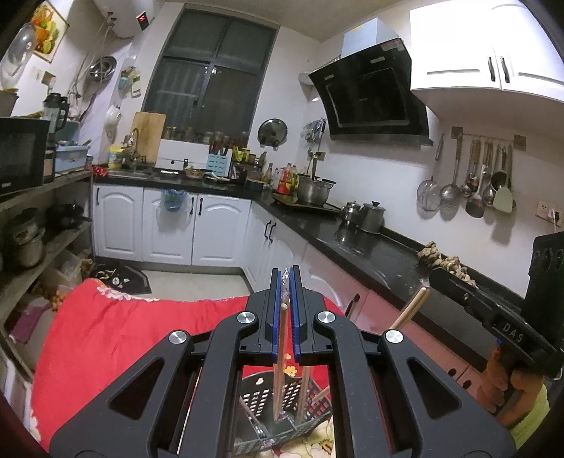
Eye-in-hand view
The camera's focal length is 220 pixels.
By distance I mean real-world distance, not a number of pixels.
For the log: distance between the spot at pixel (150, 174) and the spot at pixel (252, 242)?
0.98 metres
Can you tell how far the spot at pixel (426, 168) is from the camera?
0.94 metres
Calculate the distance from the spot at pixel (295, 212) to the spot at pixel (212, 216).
0.66 metres
